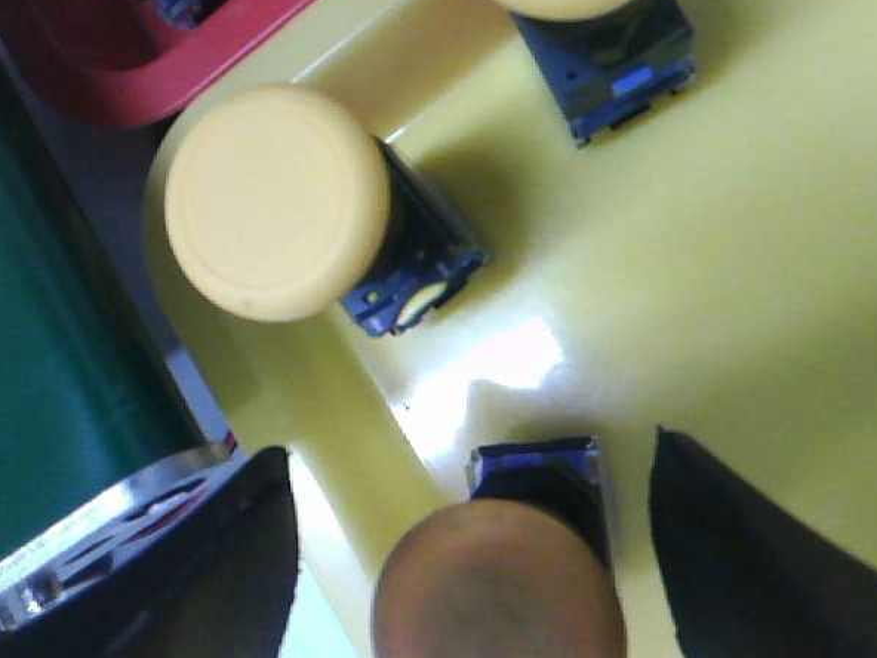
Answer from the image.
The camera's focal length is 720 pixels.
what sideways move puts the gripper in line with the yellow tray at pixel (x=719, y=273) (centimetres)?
right 5.7
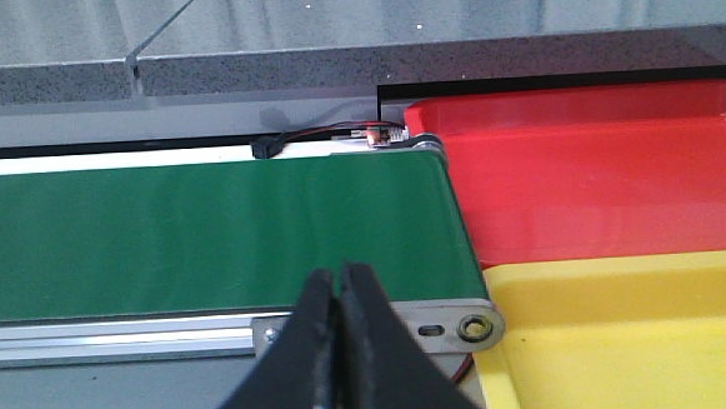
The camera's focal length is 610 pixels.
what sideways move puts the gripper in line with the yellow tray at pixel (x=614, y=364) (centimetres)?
right 14.2
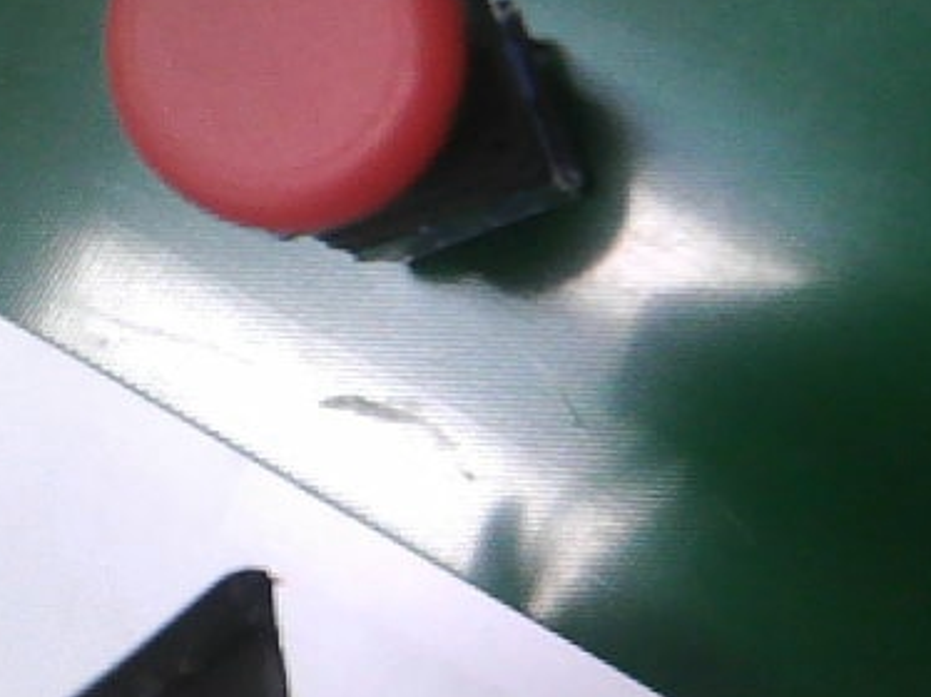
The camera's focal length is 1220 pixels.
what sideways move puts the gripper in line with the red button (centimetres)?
left 3.7
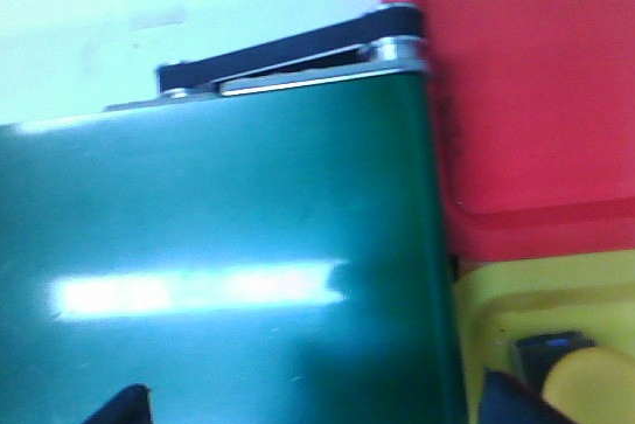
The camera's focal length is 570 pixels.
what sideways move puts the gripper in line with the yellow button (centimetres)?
right 9.4
